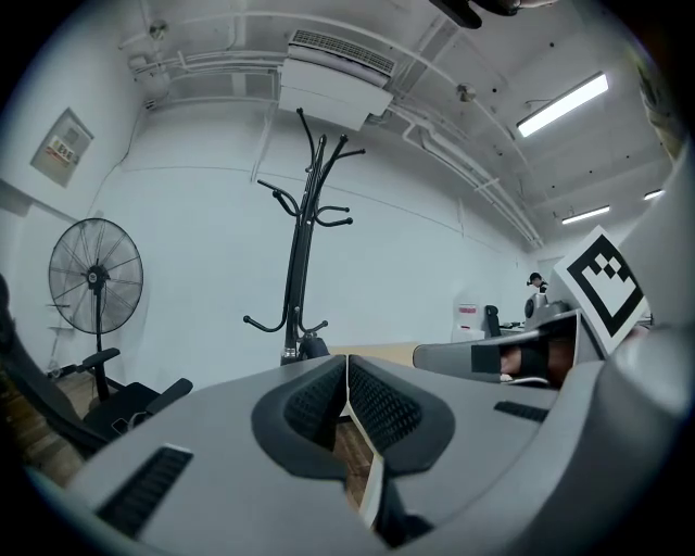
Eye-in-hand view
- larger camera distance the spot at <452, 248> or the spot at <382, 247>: spot at <452, 248>
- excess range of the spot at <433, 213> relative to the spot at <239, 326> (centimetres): 99
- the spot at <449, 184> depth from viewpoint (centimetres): 232
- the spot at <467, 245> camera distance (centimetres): 229
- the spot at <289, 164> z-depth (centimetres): 140
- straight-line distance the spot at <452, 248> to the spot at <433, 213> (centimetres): 57
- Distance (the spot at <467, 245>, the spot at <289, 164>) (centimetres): 273
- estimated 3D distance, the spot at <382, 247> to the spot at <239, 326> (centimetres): 149
